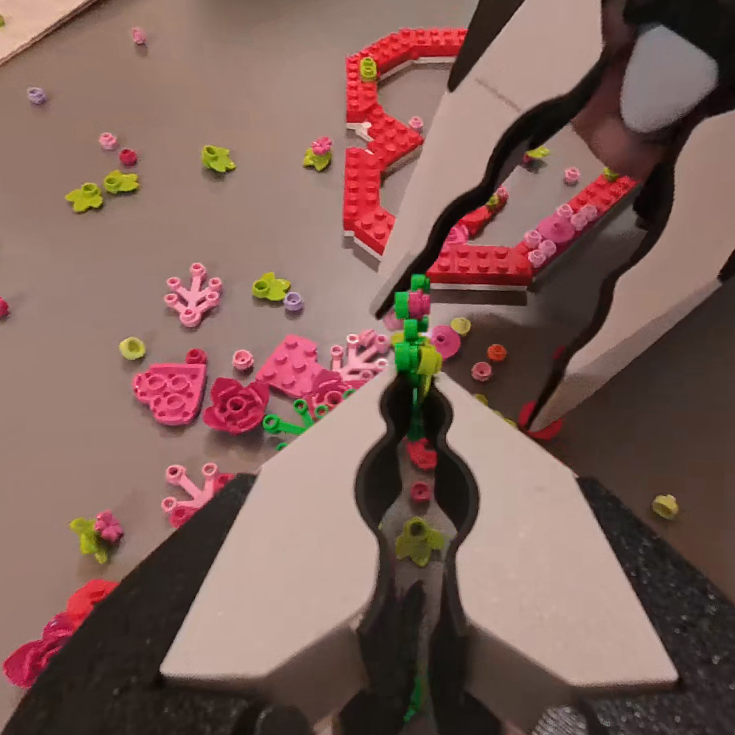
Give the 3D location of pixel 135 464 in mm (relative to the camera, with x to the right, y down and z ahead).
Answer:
(-77, 35, 187)

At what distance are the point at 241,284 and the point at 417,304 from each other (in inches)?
4.80

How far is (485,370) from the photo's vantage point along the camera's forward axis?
20.2cm

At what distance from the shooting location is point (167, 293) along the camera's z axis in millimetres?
232

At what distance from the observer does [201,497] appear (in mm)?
176

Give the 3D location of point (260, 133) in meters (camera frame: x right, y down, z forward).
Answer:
(-0.051, -0.114, 0.294)

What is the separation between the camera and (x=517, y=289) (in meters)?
0.23

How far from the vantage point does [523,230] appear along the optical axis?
0.826 ft

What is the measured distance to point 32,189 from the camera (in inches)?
10.59

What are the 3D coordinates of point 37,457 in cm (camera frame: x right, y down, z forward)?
(-11.0, 3.3, 19.0)

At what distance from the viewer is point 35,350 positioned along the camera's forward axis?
21.6cm

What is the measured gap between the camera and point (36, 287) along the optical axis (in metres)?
0.23

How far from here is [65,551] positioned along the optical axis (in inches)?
6.70
